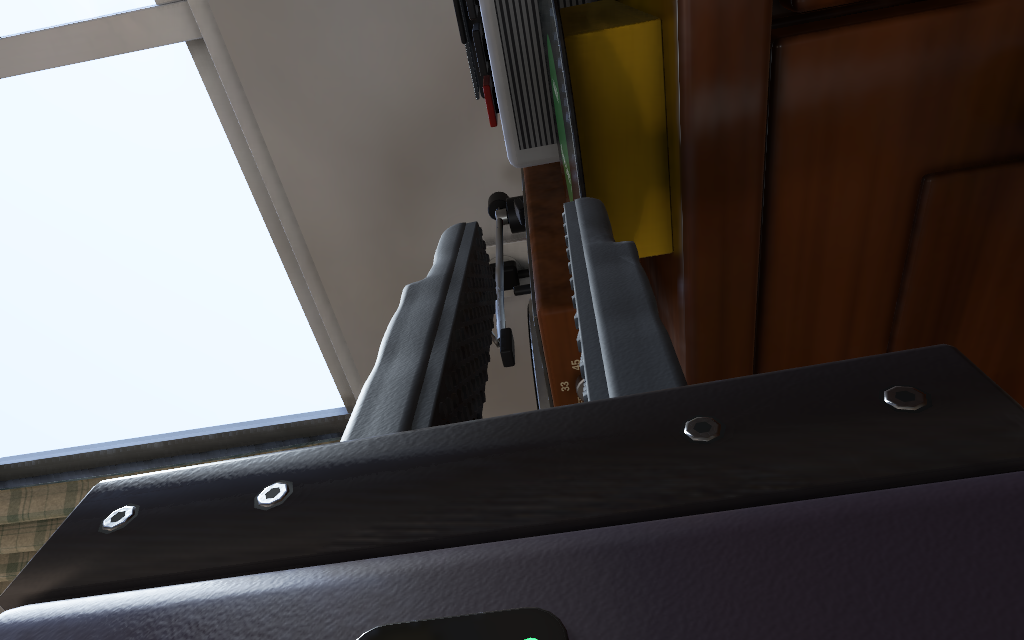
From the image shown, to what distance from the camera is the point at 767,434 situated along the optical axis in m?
0.07

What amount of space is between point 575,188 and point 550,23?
0.205 ft

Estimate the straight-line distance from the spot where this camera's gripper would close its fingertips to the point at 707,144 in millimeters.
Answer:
81

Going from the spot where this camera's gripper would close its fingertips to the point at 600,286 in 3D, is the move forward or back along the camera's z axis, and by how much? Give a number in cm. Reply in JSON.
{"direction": "back", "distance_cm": 6.0}

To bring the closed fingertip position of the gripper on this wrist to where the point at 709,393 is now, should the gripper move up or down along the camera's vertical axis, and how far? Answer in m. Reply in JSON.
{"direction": "down", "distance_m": 0.030}

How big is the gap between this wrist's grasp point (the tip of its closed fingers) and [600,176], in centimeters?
7.4

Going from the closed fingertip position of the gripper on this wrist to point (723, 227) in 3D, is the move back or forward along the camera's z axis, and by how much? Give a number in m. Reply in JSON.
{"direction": "forward", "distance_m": 0.050}

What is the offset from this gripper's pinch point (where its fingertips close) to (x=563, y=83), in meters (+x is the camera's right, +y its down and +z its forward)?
(0.013, -0.060, 0.028)

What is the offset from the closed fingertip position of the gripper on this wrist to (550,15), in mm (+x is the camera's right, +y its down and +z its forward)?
(9, -90, 43)

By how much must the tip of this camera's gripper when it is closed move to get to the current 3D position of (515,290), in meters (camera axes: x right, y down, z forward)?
(-0.002, -0.003, 0.318)

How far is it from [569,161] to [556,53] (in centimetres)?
4.4

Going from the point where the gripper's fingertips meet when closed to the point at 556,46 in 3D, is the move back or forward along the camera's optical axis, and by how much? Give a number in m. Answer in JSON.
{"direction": "forward", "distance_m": 0.036}

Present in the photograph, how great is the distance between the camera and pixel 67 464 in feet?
3.71

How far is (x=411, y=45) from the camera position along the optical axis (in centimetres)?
69.0

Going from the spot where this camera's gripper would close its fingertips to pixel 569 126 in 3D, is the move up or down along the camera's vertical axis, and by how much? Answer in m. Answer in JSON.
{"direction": "up", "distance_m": 0.046}

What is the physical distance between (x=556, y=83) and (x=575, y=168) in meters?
0.06

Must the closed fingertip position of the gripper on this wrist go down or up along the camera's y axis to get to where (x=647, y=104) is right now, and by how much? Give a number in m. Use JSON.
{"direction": "up", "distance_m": 0.058}

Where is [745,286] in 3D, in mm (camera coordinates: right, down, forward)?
(93, -13, 249)

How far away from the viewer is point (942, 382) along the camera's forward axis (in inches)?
2.59

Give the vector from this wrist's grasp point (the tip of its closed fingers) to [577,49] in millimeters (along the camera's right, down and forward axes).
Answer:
(18, -74, 35)
